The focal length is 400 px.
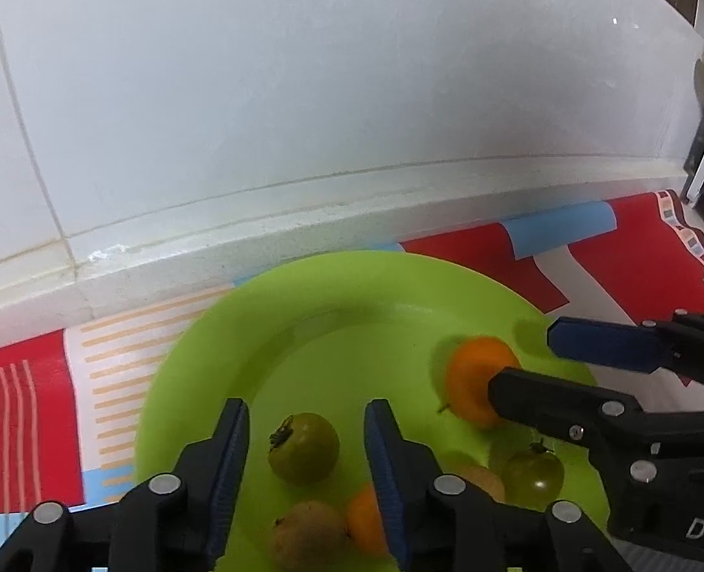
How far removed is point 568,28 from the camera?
20.5 centimetres

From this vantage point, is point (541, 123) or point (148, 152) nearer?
point (148, 152)

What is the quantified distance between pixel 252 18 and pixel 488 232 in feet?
0.66

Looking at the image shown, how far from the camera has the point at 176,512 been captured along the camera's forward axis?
67 mm

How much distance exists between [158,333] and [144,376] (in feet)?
0.08

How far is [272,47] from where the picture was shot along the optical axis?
15.4cm

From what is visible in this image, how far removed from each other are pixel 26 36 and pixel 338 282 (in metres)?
0.20

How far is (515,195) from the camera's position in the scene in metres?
0.27

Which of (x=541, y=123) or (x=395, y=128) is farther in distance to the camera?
(x=541, y=123)

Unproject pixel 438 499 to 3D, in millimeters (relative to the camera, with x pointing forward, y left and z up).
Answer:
(70, -18, -42)

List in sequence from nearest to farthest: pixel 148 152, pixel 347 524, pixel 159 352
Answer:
1. pixel 347 524
2. pixel 148 152
3. pixel 159 352

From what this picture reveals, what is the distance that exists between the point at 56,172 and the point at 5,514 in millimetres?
165

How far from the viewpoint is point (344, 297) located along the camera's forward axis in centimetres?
21.1

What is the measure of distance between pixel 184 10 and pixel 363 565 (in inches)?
9.12

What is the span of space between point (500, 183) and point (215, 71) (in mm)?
201

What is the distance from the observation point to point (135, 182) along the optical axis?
0.549ft

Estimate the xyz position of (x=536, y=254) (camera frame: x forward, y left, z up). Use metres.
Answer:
(0.277, -0.139, 0.025)

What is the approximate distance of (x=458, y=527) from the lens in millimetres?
62

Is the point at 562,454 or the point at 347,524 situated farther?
the point at 562,454

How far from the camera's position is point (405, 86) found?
0.20 metres

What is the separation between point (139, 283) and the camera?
0.615 ft

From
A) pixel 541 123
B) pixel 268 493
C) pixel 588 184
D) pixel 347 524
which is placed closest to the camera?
pixel 347 524

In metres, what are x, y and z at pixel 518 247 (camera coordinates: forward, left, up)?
(0.271, -0.121, 0.029)
